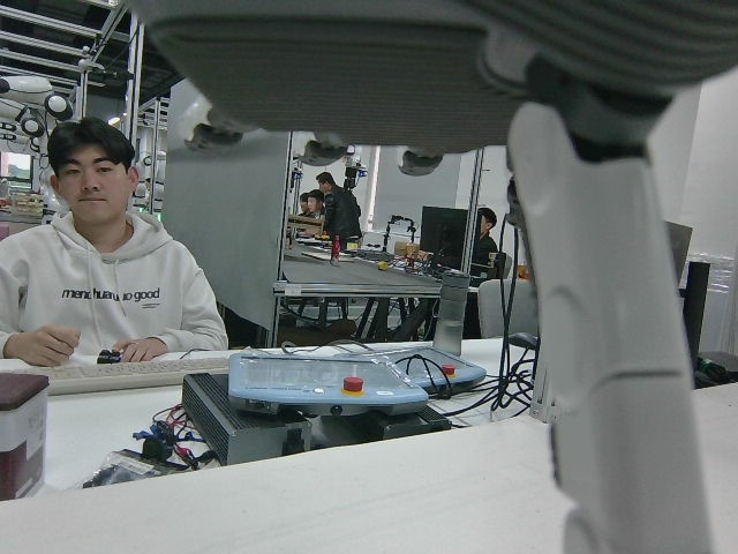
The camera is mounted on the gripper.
Query: Which one is more in the foreground, point (555,329) or the person located at (98,276)?
Result: Point (555,329).
Query: Measure how far the person located at (98,276) and point (247,366) are from each other. In centimeters, please. No need to be exact.
Result: 66cm.
Query: From the camera, how far is point (247,366), in centimeters? No need to be exact.
Result: 86cm.
Query: Estimate depth: point (579,126). In centimeters, please. No need to be exact.
Result: 8cm.
Query: Compute the norm of the vector from point (579,126) to point (555,329). In centimeters, please. No need to be exact.
Result: 3cm.
